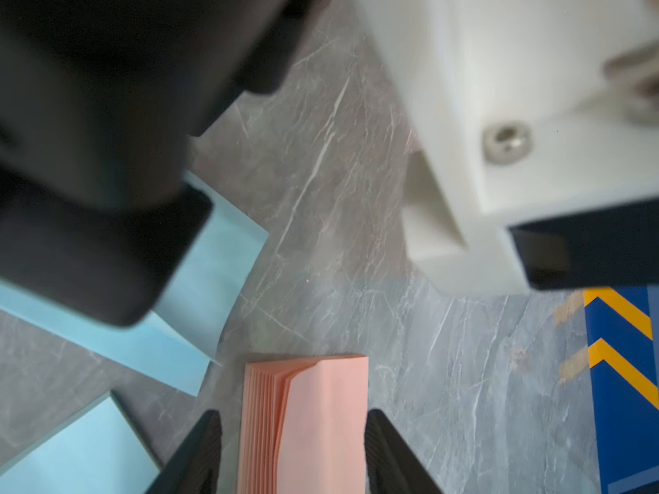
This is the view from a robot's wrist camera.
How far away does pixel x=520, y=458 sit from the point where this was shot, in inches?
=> About 12 inches
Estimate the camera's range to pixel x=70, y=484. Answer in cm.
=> About 10 centimetres
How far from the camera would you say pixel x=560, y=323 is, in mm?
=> About 407 millimetres
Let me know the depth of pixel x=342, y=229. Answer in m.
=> About 0.19 metres
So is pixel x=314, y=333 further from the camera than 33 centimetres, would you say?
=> No
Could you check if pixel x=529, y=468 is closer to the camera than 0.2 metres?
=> No
